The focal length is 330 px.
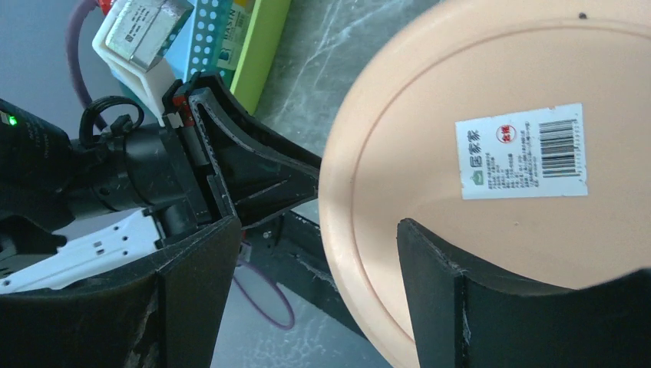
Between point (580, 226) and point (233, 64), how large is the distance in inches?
17.76

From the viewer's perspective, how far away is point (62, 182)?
198mm

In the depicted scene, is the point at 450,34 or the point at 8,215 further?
the point at 8,215

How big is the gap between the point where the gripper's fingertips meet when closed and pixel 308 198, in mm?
114

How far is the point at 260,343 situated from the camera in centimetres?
57.9

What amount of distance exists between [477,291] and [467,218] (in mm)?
78

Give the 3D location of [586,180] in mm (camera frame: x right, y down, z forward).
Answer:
(92, -1, 119)

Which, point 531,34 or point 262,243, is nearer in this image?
point 531,34

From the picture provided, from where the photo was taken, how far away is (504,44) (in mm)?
127

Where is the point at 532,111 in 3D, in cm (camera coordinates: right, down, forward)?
(7.6, -2.7, 12.5)

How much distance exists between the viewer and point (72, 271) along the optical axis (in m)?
0.387

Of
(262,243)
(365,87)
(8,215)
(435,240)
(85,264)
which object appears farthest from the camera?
(262,243)

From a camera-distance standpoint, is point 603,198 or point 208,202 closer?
point 603,198

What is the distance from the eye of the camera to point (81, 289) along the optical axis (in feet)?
0.229

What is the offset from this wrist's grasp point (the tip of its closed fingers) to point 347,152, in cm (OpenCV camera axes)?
(1.4, -3.4, 1.9)

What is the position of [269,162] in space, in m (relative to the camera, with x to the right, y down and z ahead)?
(-0.044, -0.014, 0.236)

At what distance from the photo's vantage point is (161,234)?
431 millimetres

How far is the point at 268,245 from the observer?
1.762 ft

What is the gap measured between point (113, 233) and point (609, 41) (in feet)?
1.598

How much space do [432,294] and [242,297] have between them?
55.3 centimetres

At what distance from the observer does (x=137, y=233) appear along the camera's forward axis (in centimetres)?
42.1

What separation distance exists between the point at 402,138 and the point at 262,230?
16.71 inches

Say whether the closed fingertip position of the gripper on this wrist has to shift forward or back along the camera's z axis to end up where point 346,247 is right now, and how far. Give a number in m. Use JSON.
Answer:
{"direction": "forward", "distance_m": 0.026}

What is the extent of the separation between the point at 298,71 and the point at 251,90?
0.236ft

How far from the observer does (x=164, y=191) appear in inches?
8.81

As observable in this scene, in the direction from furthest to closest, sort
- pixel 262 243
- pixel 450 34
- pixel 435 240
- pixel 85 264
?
1. pixel 262 243
2. pixel 85 264
3. pixel 450 34
4. pixel 435 240

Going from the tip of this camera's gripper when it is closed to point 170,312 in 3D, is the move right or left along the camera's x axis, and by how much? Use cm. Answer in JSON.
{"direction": "left", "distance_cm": 3.6}
